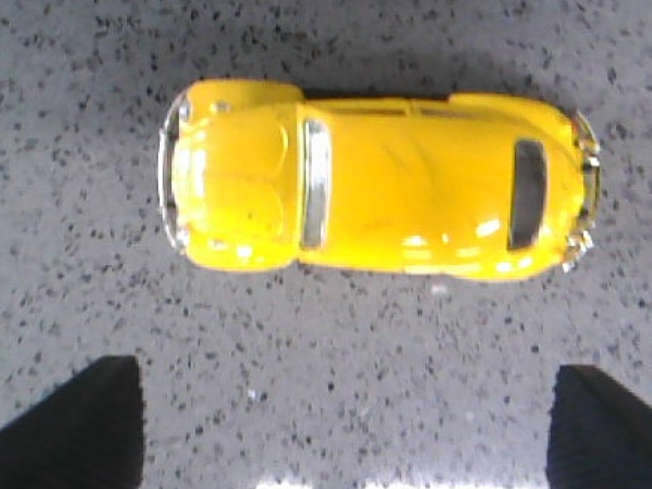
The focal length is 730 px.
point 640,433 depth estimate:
4 inches
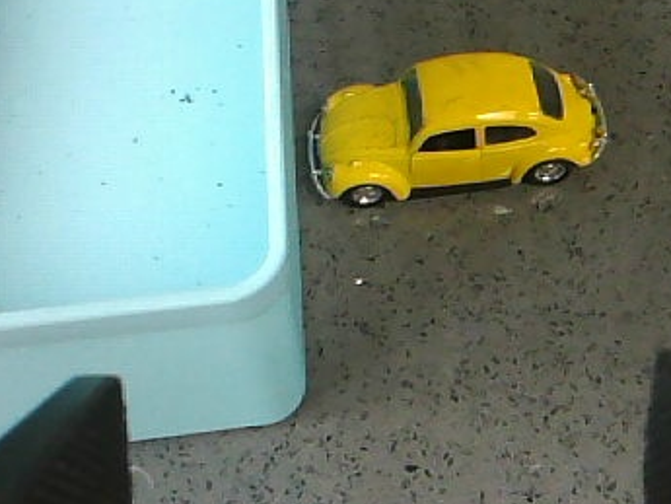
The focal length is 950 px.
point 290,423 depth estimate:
13 inches
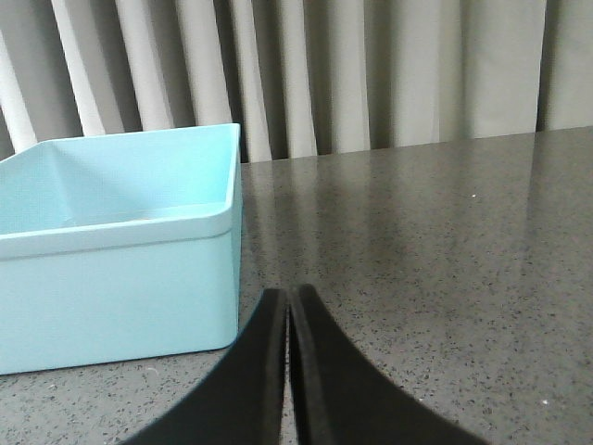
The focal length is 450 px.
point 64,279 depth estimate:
11 inches
